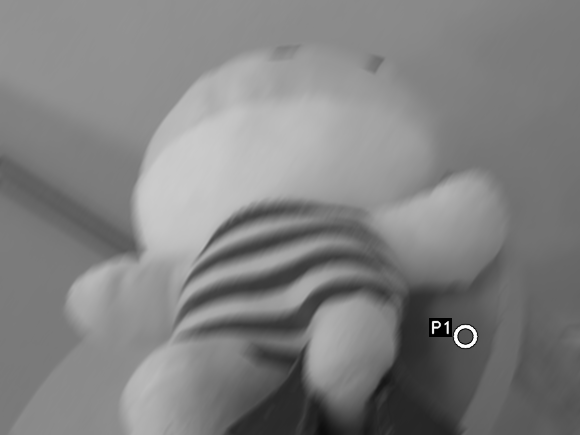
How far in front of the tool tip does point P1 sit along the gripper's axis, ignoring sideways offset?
17 millimeters
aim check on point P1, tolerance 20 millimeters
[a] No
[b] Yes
a
